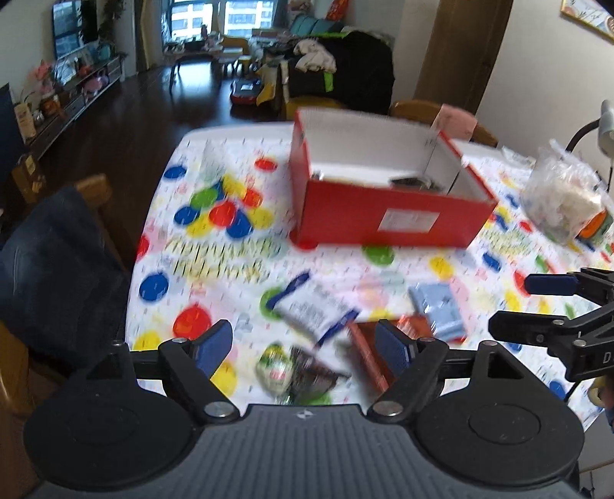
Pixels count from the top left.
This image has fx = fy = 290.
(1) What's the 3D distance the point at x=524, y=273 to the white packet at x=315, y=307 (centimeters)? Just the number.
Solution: 39.1
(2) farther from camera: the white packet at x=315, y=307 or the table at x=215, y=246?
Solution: table
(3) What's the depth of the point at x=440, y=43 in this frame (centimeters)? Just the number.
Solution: 166.4
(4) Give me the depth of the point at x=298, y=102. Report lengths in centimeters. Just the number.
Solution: 184.5
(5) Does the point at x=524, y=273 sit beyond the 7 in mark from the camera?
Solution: yes
